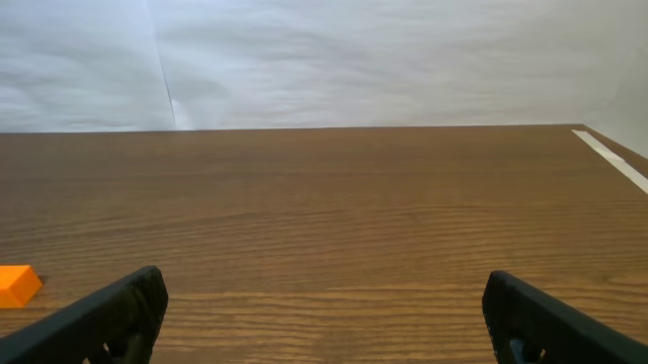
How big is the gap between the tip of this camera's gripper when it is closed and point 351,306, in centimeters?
21.4

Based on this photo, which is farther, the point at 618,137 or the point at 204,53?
the point at 618,137

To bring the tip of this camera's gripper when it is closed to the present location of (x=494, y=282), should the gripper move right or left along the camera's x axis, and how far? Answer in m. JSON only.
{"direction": "right", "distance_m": 0.048}

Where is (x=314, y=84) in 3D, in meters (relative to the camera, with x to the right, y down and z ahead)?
(-0.014, -0.179, 0.586)

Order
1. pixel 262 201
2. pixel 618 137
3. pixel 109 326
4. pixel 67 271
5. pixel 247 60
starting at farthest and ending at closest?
pixel 618 137 → pixel 247 60 → pixel 262 201 → pixel 67 271 → pixel 109 326

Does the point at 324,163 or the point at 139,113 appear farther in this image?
the point at 139,113

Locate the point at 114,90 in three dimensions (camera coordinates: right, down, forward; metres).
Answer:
(-0.364, -0.167, 0.578)

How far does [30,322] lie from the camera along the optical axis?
283 mm

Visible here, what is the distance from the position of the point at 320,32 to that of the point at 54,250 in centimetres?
46.8

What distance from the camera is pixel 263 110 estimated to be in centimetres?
60.9

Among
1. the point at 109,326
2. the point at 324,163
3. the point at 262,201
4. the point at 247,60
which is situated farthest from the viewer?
the point at 247,60

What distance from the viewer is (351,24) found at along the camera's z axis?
534mm

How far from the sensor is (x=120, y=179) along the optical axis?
0.477 m

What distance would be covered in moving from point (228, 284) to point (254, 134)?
34.4cm

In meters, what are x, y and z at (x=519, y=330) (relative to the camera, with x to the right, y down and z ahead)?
(0.049, 0.036, 0.081)

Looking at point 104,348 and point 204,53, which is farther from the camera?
point 204,53

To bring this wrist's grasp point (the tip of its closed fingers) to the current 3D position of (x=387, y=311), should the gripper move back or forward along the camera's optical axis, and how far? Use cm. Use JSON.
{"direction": "forward", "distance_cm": 19.4}

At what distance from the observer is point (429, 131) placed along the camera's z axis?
61.8 cm

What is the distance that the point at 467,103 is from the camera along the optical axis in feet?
2.021

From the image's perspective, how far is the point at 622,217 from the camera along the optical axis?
0.406 m

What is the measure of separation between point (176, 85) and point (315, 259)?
423 mm

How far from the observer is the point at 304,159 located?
527 millimetres

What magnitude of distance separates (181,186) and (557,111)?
68.5 cm

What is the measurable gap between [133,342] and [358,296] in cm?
24.4

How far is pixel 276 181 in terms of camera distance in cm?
47.3

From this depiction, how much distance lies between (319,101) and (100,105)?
394 millimetres

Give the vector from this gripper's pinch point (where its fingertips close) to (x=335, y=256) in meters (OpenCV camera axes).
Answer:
(0.014, 0.044, 0.251)
